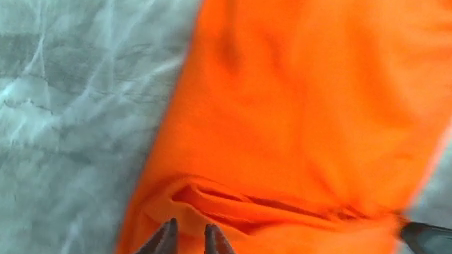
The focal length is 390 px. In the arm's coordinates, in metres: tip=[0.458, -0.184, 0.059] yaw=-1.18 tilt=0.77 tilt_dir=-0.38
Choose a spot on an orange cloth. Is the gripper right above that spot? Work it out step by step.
Orange cloth: pixel (338, 57)
Spot straight below the gripper: (159, 208)
Offset right in the picture ≈ 0.096 m
Offset up in the picture ≈ 0.062 m
Picture right, in the arm's axes = (cos(yaw), sin(yaw)) = (cos(-1.18), sin(-1.18)) = (0.381, -0.925)
Picture up, in the arm's axes = (-sin(yaw), cos(yaw)) = (0.925, 0.381)
Move = offset right × picture right + offset up × picture up = 0.096 × (0.381, -0.925) + 0.062 × (0.925, 0.381) = (0.094, -0.065) m
New position = tip + move = (0.458, -0.184) + (0.094, -0.065) = (0.552, -0.249) m
Length of the move = √(0.094² + (-0.065)²) = 0.114 m
Lined up (within 0.02 m)? 0.114 ≥ 0.02, so no
